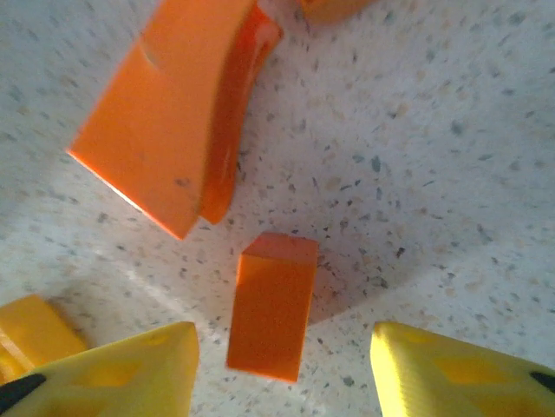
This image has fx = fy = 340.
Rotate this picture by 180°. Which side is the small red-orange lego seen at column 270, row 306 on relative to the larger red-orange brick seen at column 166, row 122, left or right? left
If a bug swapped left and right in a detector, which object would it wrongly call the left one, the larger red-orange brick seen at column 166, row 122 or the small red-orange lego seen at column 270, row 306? the small red-orange lego
